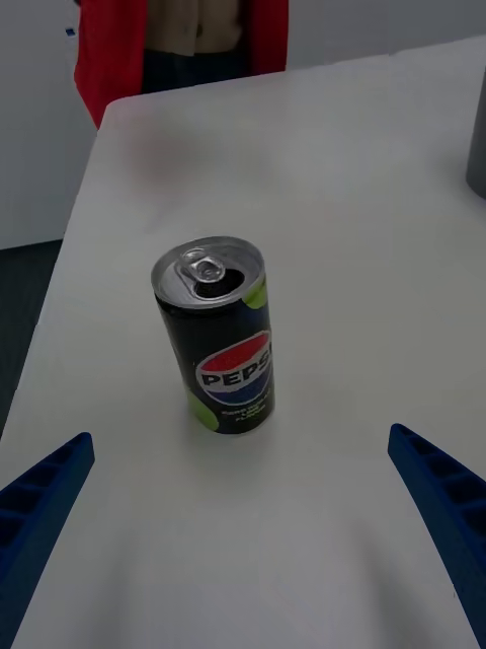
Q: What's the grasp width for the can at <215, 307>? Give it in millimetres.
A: Probably around 47 mm.
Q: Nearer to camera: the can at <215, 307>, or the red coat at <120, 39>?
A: The can is closest.
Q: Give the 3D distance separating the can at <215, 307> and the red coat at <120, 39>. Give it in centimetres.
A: It comes to 88.3 cm.
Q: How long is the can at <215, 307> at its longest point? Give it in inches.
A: around 4.3 in
